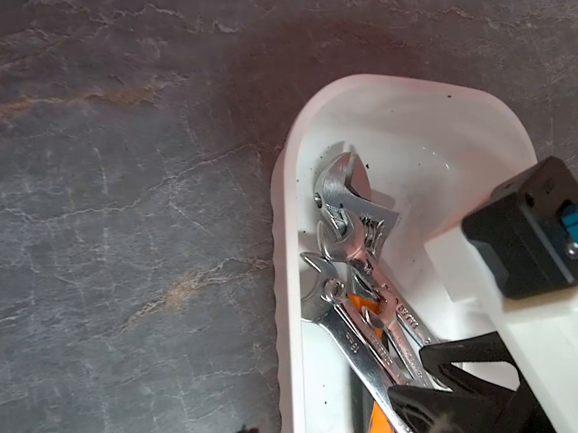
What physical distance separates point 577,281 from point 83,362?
0.22m

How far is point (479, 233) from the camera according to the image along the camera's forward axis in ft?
0.42

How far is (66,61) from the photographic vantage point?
217mm

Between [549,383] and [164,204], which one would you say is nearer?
[549,383]

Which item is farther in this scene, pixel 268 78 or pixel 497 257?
pixel 268 78

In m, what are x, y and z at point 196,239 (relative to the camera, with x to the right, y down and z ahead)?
(-0.049, 0.012, 0.230)

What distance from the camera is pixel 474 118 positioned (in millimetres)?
228

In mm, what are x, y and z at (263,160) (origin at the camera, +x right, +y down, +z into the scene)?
(-13, -31, 244)

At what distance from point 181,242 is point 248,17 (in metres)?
0.13

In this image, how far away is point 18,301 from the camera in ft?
0.68

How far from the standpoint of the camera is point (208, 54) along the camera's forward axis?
0.780 feet

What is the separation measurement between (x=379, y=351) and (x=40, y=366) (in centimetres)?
17.4

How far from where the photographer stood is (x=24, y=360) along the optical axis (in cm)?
20.5

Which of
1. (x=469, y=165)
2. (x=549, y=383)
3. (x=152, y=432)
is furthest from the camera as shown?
(x=469, y=165)

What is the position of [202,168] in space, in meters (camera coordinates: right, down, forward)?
(-0.046, -0.025, 0.234)

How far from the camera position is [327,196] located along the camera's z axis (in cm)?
24.1

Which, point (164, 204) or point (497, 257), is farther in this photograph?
point (164, 204)

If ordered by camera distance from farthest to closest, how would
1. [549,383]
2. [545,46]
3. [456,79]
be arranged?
[545,46] > [456,79] > [549,383]

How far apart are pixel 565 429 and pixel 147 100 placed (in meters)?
0.23

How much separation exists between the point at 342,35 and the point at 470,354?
0.20 metres

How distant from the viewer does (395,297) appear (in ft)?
0.82

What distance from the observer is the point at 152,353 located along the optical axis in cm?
22.1

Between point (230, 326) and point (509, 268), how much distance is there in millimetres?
156
